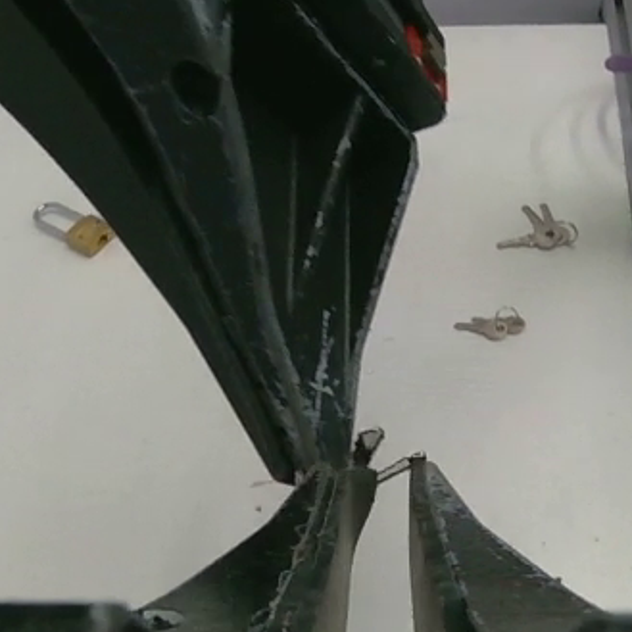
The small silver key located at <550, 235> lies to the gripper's right.
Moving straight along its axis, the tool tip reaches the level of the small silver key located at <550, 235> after 352mm.
